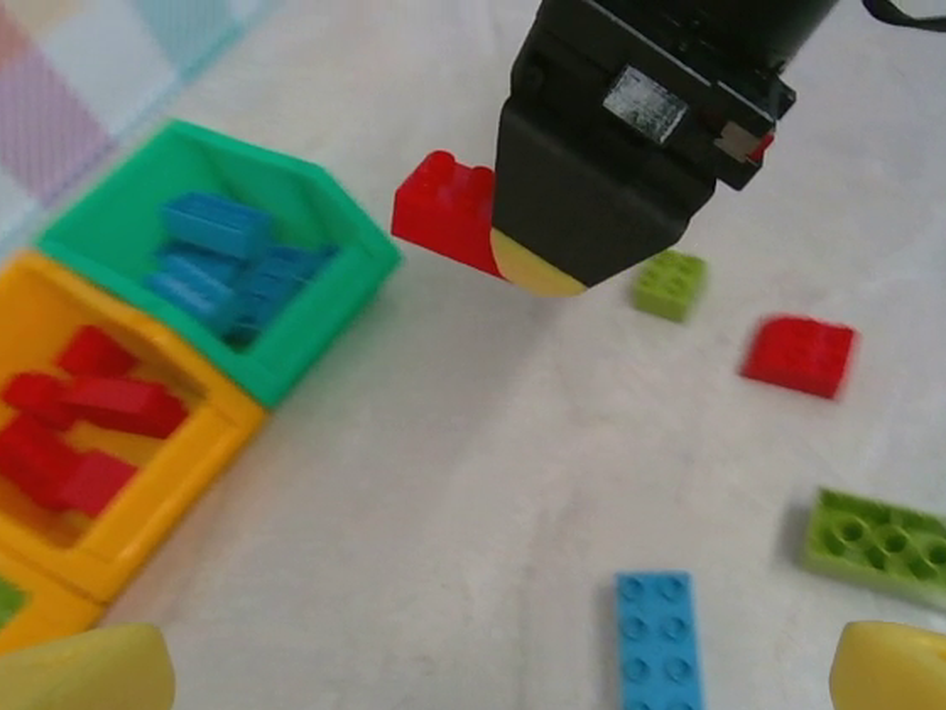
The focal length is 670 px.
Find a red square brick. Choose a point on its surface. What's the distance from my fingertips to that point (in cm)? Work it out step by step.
Where the fingertips would meet: pixel (501, 659), depth ≈ 9.3 cm
Red square brick: pixel (799, 355), depth ≈ 31.8 cm
Forward = object depth − fingertip depth = 31.8 − 9.3 = 22.5 cm
Right of the fingertips ≈ 14.6 cm
Down from the fingertips ≈ -6.0 cm
Total distance = √(forward² + right² + down²) = √(22.5² + 14.6² + (-6.0)²) = 27.5 cm
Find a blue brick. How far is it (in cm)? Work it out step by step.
Pixel: (659, 653)
Edges: (616, 657), (697, 653)
Apparent span = √((697 − 616)² + (657 − 653)²) = 81 px
True span ≈ 3.2 cm
Distance = focal length × true span ÷ apparent span = 670 × 3.2 ÷ 81 = 26.5 cm
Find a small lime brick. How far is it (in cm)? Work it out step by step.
Pixel: (669, 284)
Edges: (658, 317), (679, 252)
Apparent span = √((679 − 658)² + (317 − 252)²) = 68 px
True span ≈ 3.8 cm
Distance = focal length × true span ÷ apparent span = 670 × 3.8 ÷ 68 = 37.4 cm
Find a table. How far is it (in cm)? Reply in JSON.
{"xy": [438, 558], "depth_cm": 32.3}
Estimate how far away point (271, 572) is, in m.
0.337
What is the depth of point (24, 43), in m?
0.516
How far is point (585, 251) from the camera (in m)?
0.199
